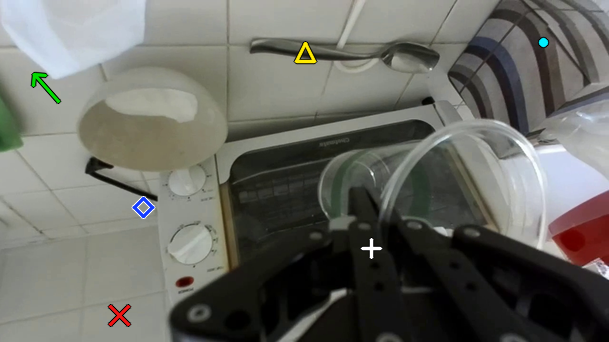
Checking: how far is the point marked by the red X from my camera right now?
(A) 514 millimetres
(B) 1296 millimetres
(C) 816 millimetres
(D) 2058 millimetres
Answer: A
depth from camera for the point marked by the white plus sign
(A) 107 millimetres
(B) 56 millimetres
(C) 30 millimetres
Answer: A
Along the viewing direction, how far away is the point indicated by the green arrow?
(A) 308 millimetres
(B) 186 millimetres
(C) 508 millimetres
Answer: A
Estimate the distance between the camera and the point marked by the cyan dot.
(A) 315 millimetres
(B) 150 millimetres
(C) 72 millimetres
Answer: A
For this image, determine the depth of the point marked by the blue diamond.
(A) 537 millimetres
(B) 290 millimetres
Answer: A
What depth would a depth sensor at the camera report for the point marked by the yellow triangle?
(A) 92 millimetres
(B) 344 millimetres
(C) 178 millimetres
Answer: B
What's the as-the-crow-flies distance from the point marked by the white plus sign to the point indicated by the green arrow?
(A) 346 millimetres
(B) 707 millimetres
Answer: A
